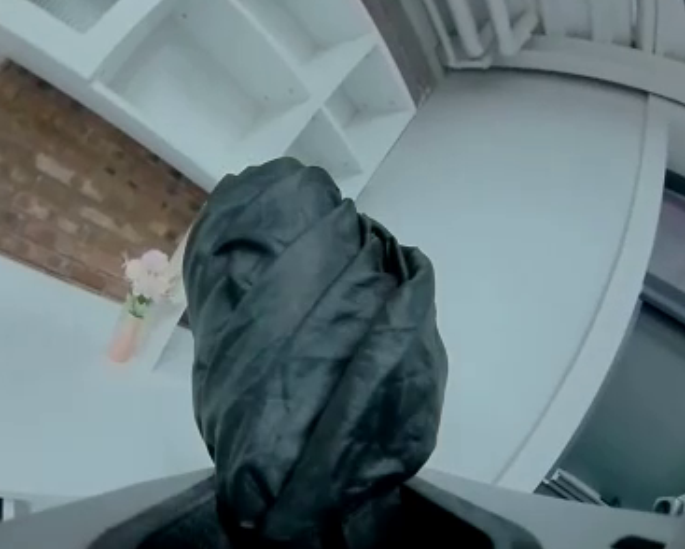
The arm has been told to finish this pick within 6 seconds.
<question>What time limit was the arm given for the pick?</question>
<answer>The arm was given 6 seconds for the pick.</answer>
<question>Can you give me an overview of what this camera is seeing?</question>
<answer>A bundle of dark, shiny, creased fabric fills the middle of the view, looking like a folded umbrella. Around it is an indoor space with white shelving, a patch of brick wall and a small vase of pink flowers. The wide view makes the straight edges of the room look tilted and curved.</answer>
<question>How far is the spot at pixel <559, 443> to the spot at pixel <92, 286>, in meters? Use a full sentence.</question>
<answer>The segment joining the spot at pixel <559, 443> and the spot at pixel <92, 286> has a length of 1.402 m.</answer>
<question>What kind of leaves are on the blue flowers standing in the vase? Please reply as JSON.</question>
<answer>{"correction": "The flowers are pale pink, not blue", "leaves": "green"}</answer>
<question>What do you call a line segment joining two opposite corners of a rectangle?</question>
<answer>A diagonal</answer>
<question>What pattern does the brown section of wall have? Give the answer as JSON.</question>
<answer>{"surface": "brown wall section", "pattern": "rows of bricks in mixed brown shades, some lighter than others"}</answer>
